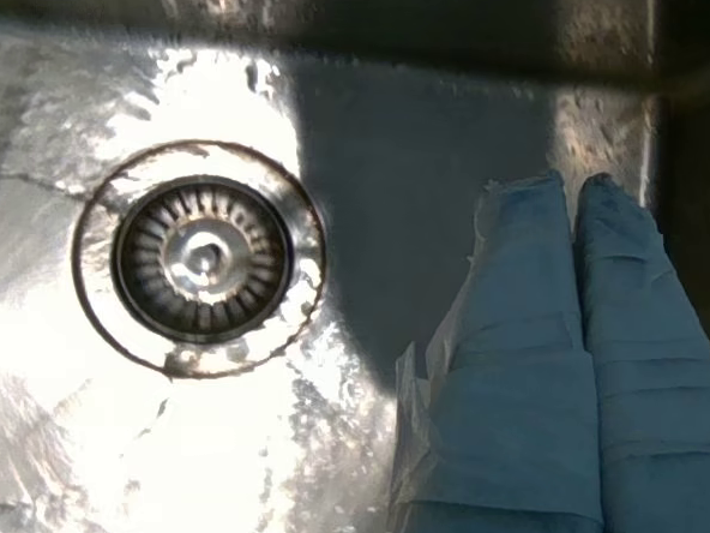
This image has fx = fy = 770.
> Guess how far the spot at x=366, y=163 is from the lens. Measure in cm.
42.8 cm
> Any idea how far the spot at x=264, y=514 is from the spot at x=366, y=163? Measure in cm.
19.6 cm
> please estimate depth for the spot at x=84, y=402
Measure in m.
0.423 m
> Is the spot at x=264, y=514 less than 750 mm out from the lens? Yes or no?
yes
